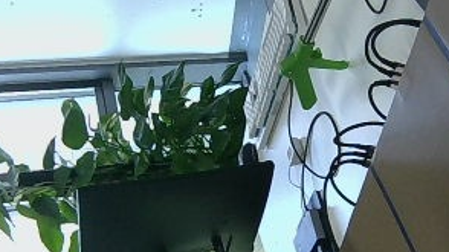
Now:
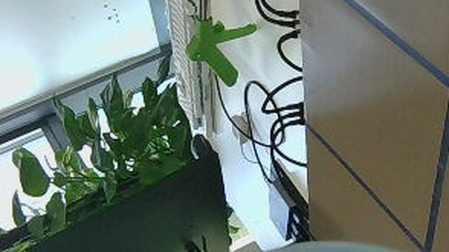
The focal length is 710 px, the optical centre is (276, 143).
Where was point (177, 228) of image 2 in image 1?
[213, 219]
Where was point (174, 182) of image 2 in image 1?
[226, 177]
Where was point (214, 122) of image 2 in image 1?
[271, 137]
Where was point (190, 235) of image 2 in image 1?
[220, 230]
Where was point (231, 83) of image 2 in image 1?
[307, 107]
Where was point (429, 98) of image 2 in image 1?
out of view
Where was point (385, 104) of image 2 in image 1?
out of view
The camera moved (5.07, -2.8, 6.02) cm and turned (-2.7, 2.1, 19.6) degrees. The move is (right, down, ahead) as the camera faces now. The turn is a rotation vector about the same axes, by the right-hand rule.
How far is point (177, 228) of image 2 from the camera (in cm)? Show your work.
Same point in image 1: (213, 219)
Lens distortion: small
With the camera's turn undone = (213, 219) rotated by (2.7, -2.1, -19.6) degrees = (211, 207)
Parallax in x = 211 - 177 = 34 px
Pixels from centre = 211 - 276 = -65 px
Depth = (focal length * move right - pixels from centre * move ahead) / parallax = (710 * 5.07 - (-65) * 6.02) / 34 = (3599.7 - (-391.3)) / 34 = 3991 / 34 = 117.4 cm
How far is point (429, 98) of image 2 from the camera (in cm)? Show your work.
Same point in image 1: out of view, so can't triangulate
Estimated depth ≈ 62.4 cm
